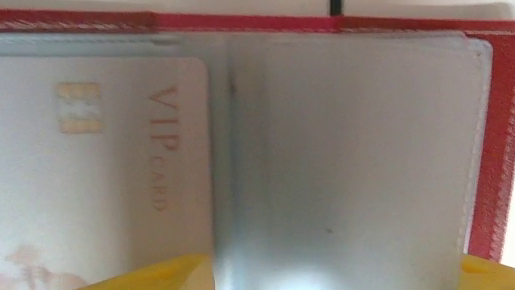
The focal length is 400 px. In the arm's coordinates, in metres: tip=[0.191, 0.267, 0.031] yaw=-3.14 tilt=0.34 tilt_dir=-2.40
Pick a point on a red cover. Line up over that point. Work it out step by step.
Red cover: at (511, 38)
Where the gripper would land: (311, 264)
Gap right in the picture ≈ 0.066 m
Gap up in the picture ≈ 0.053 m
Picture right, in the arm's axes = (cos(yaw), sin(yaw)) = (cos(-3.14), sin(-3.14)) = (-1.000, -0.002)
Picture up, in the arm's axes = (-sin(yaw), cos(yaw)) = (0.002, -1.000)
Move = gap right × picture right + gap up × picture up = 0.066 × (-1.000, -0.002) + 0.053 × (0.002, -1.000) = (-0.066, -0.053) m
New position = tip + move = (0.191, 0.267) + (-0.066, -0.053) = (0.125, 0.214) m
Distance to move = √((-0.066)² + (-0.053)²) = 0.085 m
Lined up before the move (within 0.02 m)? 0.085 ≥ 0.02, so no
